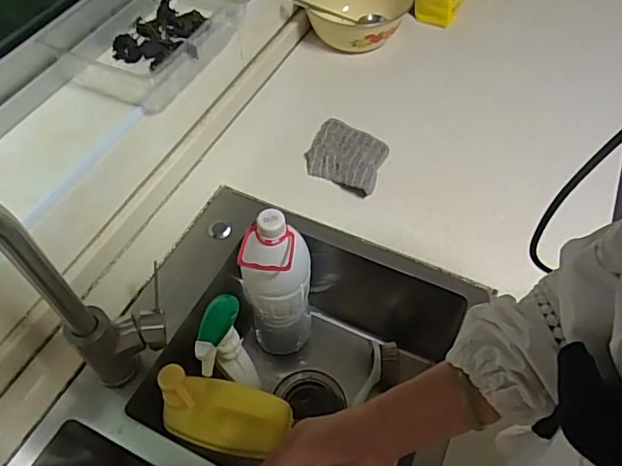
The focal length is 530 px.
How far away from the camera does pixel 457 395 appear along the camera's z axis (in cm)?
42.2

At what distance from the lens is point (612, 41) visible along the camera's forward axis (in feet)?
3.573

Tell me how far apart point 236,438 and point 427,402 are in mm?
259

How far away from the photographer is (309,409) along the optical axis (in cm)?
82.1

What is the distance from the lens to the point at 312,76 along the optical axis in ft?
3.076

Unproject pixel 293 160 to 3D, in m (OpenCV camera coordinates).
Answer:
(-0.028, -0.116, 0.844)

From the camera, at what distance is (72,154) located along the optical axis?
647mm

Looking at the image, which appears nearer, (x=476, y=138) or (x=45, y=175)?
(x=45, y=175)

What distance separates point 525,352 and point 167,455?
384 mm

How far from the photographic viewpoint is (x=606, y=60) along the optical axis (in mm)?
1053

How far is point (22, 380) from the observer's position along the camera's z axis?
0.611 m

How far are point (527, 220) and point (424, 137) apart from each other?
0.779 ft

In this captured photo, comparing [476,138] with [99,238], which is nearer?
[99,238]

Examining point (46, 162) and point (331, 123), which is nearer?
point (46, 162)

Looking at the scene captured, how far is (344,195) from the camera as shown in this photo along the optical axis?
77.2cm

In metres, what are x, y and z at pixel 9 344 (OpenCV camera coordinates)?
(-0.341, 0.126, 0.602)

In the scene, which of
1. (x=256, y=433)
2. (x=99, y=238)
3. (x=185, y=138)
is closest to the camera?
(x=256, y=433)

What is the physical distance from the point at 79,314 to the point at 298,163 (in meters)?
0.433

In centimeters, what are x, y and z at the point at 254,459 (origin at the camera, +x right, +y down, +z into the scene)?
(-6.4, 25.3, 59.9)

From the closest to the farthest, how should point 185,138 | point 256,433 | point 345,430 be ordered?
point 345,430 → point 256,433 → point 185,138

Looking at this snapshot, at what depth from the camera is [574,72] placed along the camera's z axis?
1.031m

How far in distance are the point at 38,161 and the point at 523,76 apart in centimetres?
85.4

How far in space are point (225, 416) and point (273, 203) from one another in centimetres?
30.4
